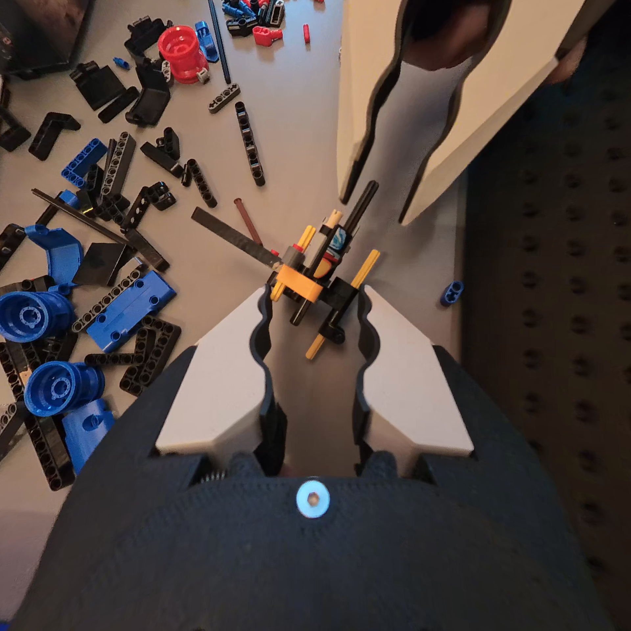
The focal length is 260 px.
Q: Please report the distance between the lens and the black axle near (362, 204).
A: 0.123 metres.
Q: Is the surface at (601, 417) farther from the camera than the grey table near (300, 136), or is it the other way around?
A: The grey table near (300, 136).
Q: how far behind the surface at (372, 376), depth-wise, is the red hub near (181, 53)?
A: 0.120 metres.
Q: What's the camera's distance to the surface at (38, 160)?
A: 0.213 metres.
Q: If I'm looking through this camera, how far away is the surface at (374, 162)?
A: 0.191 metres.
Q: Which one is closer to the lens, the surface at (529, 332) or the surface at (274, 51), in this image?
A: The surface at (529, 332).
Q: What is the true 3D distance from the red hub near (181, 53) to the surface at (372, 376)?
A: 0.275 metres.
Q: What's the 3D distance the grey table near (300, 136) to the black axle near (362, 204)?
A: 0.119 metres.
